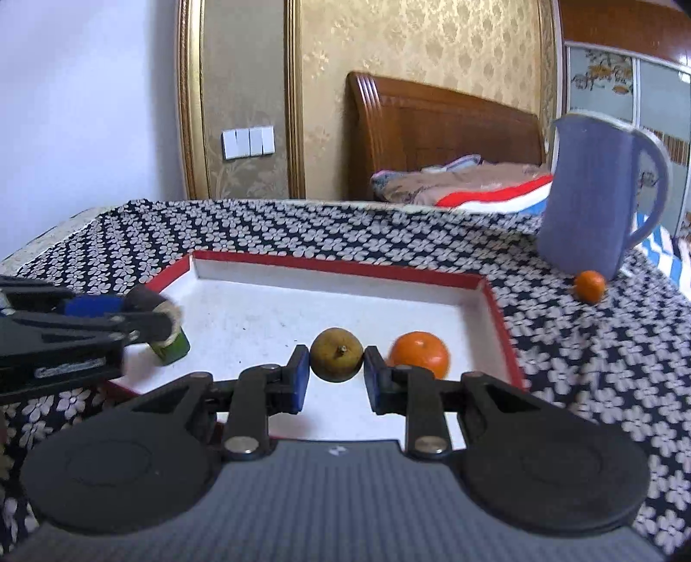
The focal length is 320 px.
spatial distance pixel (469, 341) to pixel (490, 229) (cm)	29.9
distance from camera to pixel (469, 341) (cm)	26.0
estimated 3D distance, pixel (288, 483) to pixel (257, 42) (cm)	113.3
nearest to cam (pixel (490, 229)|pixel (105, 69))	pixel (490, 229)
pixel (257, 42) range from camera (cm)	82.5
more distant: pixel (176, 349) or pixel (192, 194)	pixel (192, 194)
